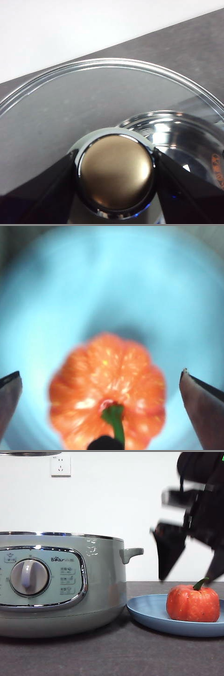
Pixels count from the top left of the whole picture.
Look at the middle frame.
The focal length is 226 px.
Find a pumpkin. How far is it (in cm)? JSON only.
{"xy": [107, 392], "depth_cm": 13.4}
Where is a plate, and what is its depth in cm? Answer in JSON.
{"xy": [138, 303], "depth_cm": 18.8}
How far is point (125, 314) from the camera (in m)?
0.19
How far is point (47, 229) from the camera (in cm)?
19.5
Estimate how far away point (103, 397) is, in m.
0.13
